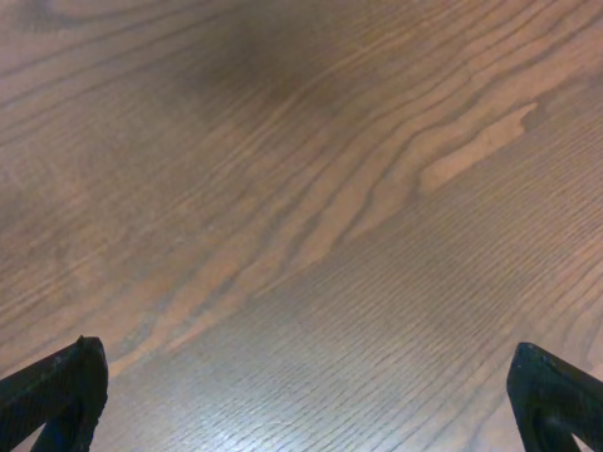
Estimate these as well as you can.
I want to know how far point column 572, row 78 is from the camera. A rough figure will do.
Approx. 33 centimetres
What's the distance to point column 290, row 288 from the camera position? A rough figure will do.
Approx. 30 centimetres
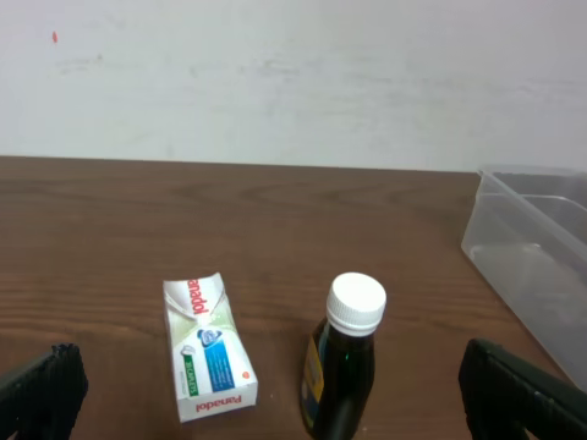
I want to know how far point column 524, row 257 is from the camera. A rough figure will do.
Approx. 37 centimetres
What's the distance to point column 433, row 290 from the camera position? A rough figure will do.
Approx. 40 centimetres
